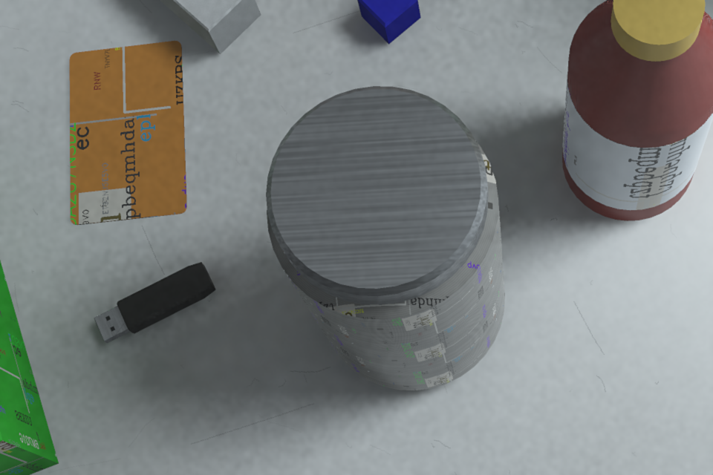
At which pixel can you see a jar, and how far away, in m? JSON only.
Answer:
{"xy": [391, 234], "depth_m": 0.428}

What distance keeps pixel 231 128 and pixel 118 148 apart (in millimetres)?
53

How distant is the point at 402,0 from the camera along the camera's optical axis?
0.599 m

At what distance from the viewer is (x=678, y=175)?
0.534 meters

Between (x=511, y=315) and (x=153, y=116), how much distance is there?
18.9 cm

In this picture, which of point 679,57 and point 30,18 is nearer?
point 679,57

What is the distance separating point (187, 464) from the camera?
56.8 cm

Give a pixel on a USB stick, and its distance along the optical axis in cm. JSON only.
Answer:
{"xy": [156, 302], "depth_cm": 58.1}

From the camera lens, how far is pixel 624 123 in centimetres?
47.9

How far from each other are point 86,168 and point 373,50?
143 millimetres

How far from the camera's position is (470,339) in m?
0.513

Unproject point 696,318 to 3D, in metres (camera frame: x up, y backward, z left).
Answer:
(-0.034, -0.560, -0.142)

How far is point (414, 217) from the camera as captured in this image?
42.9cm

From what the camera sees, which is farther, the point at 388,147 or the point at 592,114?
the point at 592,114

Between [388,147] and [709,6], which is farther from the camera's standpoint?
[709,6]

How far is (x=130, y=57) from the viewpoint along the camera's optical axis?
0.628 metres

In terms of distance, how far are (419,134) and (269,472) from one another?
0.191 metres

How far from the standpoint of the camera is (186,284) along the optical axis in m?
0.581

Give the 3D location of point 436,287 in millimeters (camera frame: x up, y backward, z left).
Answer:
(-16, -434, -26)
